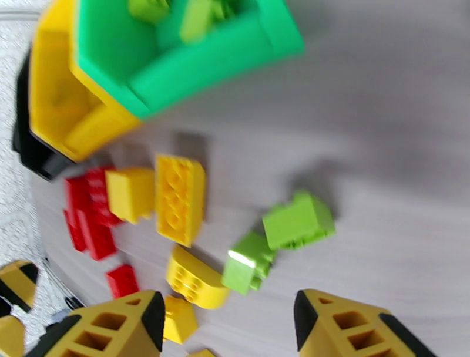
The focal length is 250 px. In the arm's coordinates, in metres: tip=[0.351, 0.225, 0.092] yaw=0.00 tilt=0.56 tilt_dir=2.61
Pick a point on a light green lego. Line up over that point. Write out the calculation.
Light green lego: at (150, 12)
Going straight down, the gripper lands at: (281, 251)
Offset right in the picture: about -0.106 m
Offset up in the picture: about 0.169 m
Picture right, in the arm's axes = (cos(yaw), sin(yaw)) = (cos(0.00), sin(0.00)) = (1.000, 0.000)
Picture up, in the arm's axes = (-sin(yaw), cos(yaw)) = (0.000, 1.000)
Move = offset right * picture right + offset up * picture up = -0.106 * (1.000, 0.000) + 0.169 * (0.000, 1.000) = (-0.106, 0.169) m
Goal = tip + move = (0.351, 0.225) + (-0.106, 0.169) = (0.245, 0.394) m
Length of the move = sqrt((-0.106)^2 + 0.169^2) = 0.199 m
Lined up before moving (within 0.02 m)? 0.199 >= 0.02, so no
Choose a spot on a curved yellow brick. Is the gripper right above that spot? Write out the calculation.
Curved yellow brick: at (191, 278)
Going straight down, the gripper lands at: (281, 251)
Offset right in the picture: about -0.076 m
Offset up in the picture: about -0.049 m
Picture right, in the arm's axes = (cos(yaw), sin(yaw)) = (cos(0.00), sin(0.00)) = (1.000, 0.000)
Picture up, in the arm's axes = (-sin(yaw), cos(yaw)) = (0.000, 1.000)
Move = offset right * picture right + offset up * picture up = -0.076 * (1.000, 0.000) + (-0.049) * (0.000, 1.000) = (-0.076, -0.049) m
Goal = tip + move = (0.351, 0.225) + (-0.076, -0.049) = (0.275, 0.176) m
Length of the move = sqrt((-0.076)^2 + (-0.049)^2) = 0.090 m
Lined up (within 0.02 m)? 0.090 >= 0.02, so no
